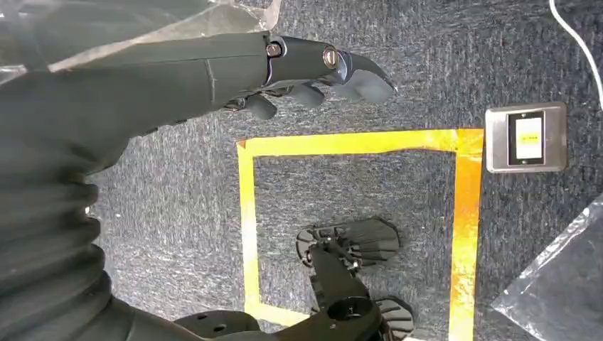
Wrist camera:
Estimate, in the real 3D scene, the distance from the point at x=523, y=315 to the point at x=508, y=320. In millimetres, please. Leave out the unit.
25
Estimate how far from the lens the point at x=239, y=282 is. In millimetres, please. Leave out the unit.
806
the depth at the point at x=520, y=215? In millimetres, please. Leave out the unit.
536
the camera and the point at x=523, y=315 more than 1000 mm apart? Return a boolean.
False
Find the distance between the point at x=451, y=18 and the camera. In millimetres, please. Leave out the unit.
541
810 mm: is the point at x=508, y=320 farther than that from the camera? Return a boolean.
False
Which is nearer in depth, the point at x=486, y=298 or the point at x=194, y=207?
point at x=486, y=298
